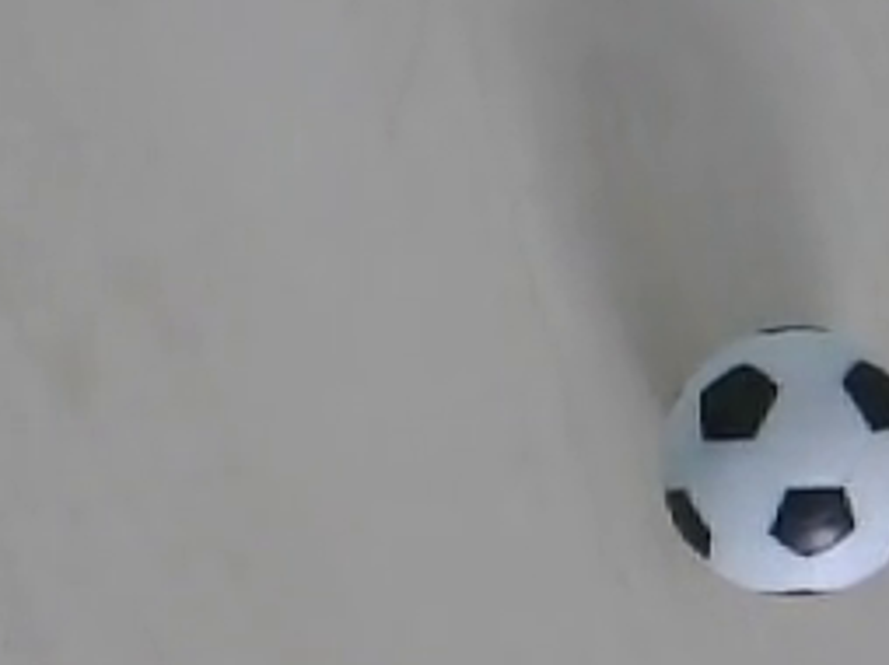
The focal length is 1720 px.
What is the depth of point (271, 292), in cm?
24.4
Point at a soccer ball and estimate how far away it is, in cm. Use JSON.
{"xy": [803, 460], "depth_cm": 21.0}
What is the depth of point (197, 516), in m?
0.244
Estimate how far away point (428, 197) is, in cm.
24.4
